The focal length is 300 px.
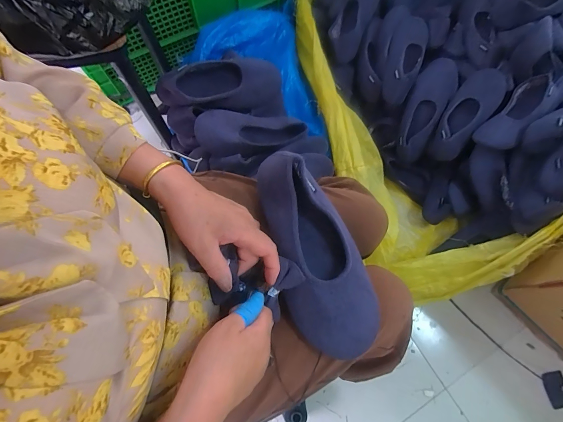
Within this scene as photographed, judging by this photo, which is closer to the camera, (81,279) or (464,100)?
(81,279)

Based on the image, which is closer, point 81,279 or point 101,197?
point 81,279

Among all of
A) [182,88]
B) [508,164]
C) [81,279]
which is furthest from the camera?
[508,164]

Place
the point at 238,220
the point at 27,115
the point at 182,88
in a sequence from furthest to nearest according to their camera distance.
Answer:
1. the point at 182,88
2. the point at 238,220
3. the point at 27,115

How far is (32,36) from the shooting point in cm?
38.0

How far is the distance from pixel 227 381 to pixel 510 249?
0.789 meters

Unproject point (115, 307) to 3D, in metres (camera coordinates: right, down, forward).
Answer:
(-0.110, 0.064, 0.199)

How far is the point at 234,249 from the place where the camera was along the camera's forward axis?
1.097 ft

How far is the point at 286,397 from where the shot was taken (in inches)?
13.71

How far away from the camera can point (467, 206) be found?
0.892 meters

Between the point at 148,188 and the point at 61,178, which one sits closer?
the point at 61,178

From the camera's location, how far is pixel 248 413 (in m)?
0.332

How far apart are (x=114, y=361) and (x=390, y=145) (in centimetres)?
90.6

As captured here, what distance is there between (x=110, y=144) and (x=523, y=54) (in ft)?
3.255

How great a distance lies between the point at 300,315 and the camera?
1.144ft

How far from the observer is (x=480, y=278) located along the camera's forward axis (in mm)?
730

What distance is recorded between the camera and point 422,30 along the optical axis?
83.3cm

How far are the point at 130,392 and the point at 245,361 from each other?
9.3 centimetres

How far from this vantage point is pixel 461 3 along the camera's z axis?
89.2 centimetres

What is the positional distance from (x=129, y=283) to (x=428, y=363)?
2.805ft

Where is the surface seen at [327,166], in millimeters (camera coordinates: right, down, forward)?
(102, -99, 666)

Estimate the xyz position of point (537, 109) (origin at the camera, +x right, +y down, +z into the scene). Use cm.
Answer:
(64.2, -25.4, 75.3)

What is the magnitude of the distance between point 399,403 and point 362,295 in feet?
1.981
